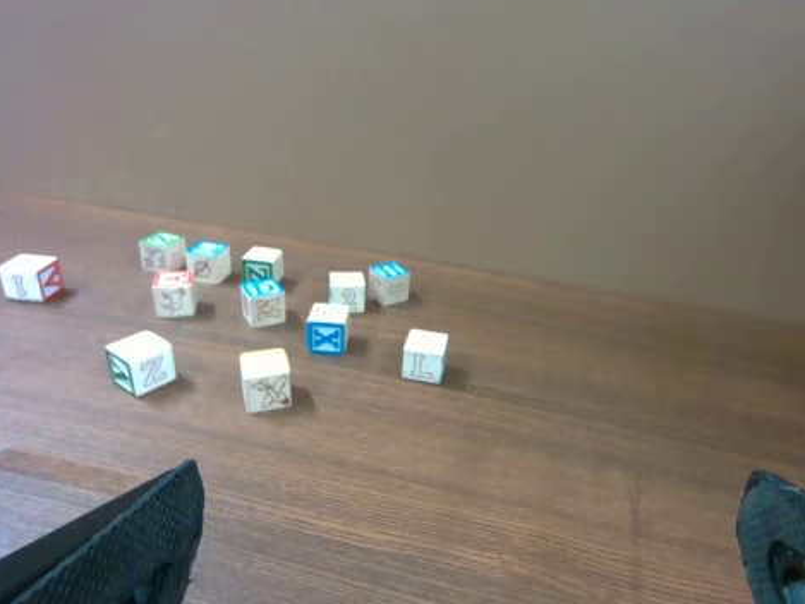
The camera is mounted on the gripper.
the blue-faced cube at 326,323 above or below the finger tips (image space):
above
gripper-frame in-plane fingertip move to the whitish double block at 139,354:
225 mm to the left and 121 mm down
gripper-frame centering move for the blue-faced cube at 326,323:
117 mm to the left and 134 mm down
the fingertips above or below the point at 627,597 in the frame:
above
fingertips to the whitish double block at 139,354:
356 mm
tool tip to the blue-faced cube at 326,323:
365 mm
